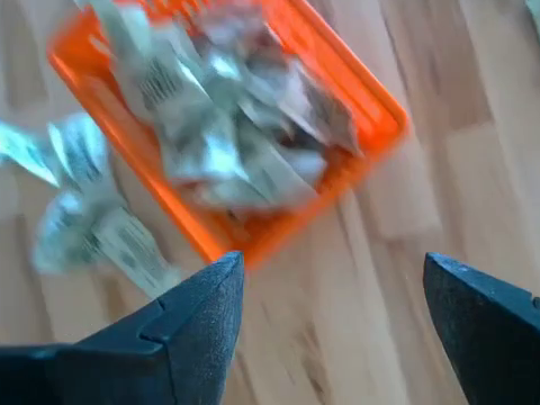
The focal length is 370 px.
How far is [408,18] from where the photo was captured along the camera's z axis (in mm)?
209

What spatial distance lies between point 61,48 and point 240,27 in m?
0.091

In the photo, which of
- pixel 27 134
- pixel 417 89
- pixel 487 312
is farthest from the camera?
pixel 27 134

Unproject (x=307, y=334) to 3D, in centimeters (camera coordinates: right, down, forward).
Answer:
(2.3, 8.1, 22.1)

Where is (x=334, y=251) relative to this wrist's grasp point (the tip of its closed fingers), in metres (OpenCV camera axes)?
(0.018, 0.010, 0.110)

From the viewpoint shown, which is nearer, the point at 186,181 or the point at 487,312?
the point at 487,312

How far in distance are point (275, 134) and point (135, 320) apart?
0.135 meters

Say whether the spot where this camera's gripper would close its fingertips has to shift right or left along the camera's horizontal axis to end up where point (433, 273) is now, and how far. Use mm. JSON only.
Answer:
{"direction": "right", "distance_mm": 24}

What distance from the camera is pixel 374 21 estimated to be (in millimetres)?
214

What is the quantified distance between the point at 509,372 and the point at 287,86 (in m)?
0.156

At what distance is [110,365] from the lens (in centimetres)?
4.7

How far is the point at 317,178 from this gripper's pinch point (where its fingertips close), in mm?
89

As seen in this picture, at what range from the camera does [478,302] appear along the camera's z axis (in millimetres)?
74

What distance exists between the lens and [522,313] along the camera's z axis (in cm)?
6.4

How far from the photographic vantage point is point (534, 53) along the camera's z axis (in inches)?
7.59

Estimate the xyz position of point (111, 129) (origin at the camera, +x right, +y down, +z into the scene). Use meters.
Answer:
(-0.078, -0.036, 0.189)

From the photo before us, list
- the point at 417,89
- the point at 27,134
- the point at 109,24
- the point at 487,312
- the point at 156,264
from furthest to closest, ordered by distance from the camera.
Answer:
the point at 27,134, the point at 156,264, the point at 417,89, the point at 109,24, the point at 487,312

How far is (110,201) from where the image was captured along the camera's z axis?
9.64 inches

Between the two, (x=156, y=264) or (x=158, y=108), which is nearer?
(x=158, y=108)

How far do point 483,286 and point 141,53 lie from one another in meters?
0.181

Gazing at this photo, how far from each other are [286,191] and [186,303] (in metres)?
0.111

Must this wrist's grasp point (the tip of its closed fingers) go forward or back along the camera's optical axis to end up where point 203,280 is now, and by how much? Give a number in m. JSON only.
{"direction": "back", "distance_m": 0.020}

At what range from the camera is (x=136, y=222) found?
23.5cm

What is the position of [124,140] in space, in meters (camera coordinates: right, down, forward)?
(-0.073, -0.031, 0.191)

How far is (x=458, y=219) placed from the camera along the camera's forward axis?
0.662 ft

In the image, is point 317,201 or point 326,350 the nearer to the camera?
point 317,201

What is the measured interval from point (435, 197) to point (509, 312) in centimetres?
15.1
